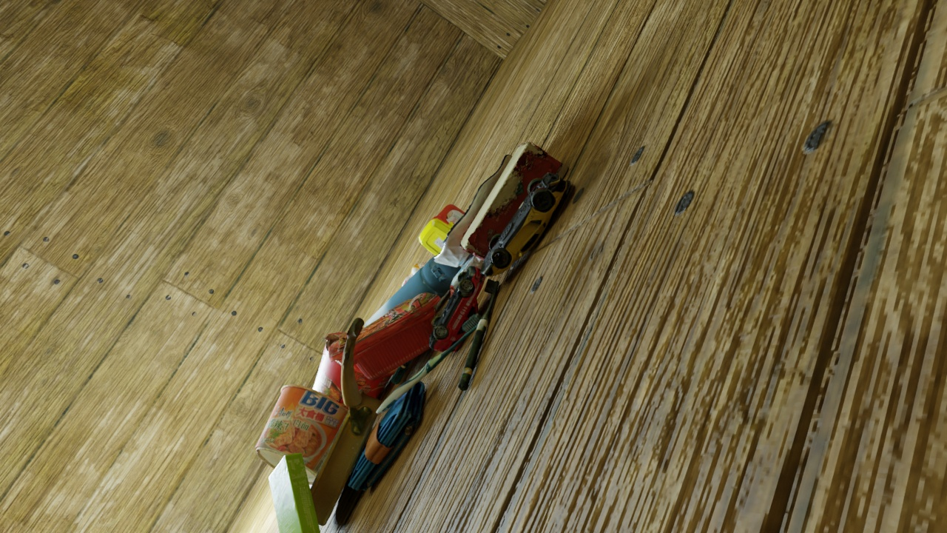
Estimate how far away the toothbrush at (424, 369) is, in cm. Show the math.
Edges: (375, 411), (479, 324)
True size parallel to the image plane ≈ 16.9 cm
Apparent size = √((479 − 375)² + (411 − 324)²) = 136 px
Focal length ≈ 680 px
Distance from the camera = focal length × true size ÷ apparent size = 680 × 16.9 ÷ 136 = 84.5 cm
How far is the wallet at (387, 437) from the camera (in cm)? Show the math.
Edges: (424, 383), (355, 490)
True size parallel to the image plane ≈ 16.6 cm
Apparent size = √((424 − 355)² + (490 − 383)²) = 127 px
Distance from the camera = focal length × true size ÷ apparent size = 680 × 16.6 ÷ 127 = 88.9 cm
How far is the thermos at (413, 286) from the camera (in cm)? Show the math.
Edges: (365, 325), (435, 260)
True size parallel to the image plane ≈ 16.7 cm
Apparent size = √((435 − 365)² + (325 − 260)²) = 96 px
Distance from the camera = focal length × true size ÷ apparent size = 680 × 16.7 ÷ 96 = 118.3 cm
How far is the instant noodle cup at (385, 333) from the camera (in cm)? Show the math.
Edges: (328, 349), (440, 298)
True size parallel to the image plane ≈ 19.0 cm
Apparent size = √((440 − 328)² + (349 − 298)²) = 123 px
Distance from the camera = focal length × true size ÷ apparent size = 680 × 19.0 ÷ 123 = 105.0 cm
